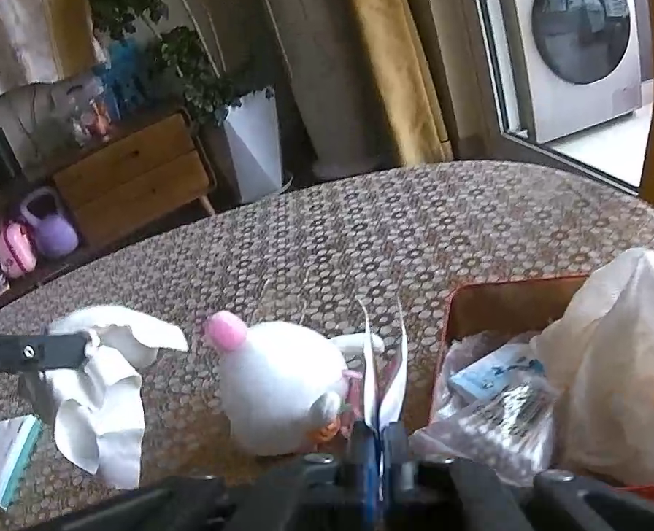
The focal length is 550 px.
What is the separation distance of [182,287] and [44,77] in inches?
57.81

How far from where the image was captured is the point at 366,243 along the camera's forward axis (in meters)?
0.586

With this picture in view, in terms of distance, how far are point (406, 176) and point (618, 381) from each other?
48.3 cm

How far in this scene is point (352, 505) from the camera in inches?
3.81

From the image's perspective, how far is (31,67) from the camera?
5.224 feet

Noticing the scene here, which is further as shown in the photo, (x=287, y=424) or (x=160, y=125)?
(x=160, y=125)

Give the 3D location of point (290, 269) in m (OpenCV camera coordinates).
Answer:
(-0.040, 0.004, 0.591)

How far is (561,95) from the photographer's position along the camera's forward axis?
168.6 centimetres

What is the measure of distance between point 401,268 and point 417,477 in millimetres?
427

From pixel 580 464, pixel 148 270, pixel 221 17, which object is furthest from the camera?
pixel 221 17

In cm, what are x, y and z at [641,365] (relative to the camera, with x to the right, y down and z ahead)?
(16.1, 5.0, 24.3)

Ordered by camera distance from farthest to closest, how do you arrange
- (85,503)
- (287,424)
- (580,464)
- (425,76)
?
(425,76)
(85,503)
(287,424)
(580,464)

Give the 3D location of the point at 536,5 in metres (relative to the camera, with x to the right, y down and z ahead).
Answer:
(0.649, -0.852, 1.514)

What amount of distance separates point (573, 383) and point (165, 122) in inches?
65.35

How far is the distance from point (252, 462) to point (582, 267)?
0.321 m

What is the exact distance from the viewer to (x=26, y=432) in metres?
0.466

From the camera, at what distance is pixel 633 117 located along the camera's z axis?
181.6 centimetres

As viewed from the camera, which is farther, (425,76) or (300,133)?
(300,133)

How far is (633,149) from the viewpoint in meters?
1.632

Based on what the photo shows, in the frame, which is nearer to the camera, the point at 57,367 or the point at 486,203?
the point at 57,367

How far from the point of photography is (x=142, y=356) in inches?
11.25

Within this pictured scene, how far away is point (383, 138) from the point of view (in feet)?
5.724

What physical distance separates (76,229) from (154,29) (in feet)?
2.420
